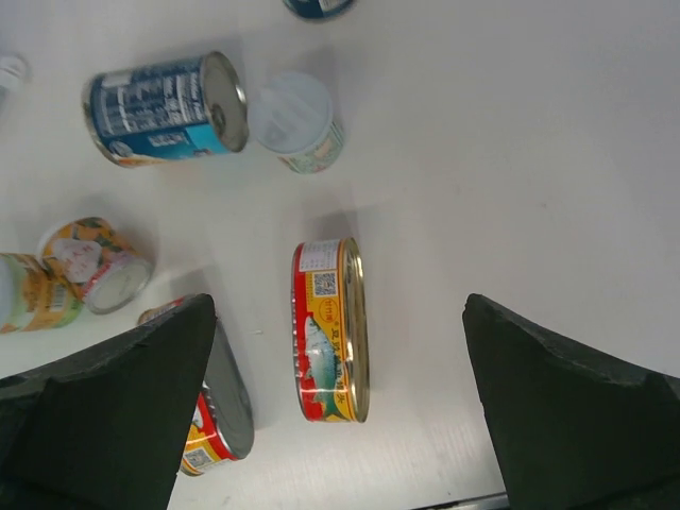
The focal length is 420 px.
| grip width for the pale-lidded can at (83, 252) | 2.4 inches |
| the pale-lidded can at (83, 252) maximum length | 3.5 inches |
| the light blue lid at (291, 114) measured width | 2.6 inches |
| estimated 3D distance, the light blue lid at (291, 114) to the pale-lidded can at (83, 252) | 8.5 inches |
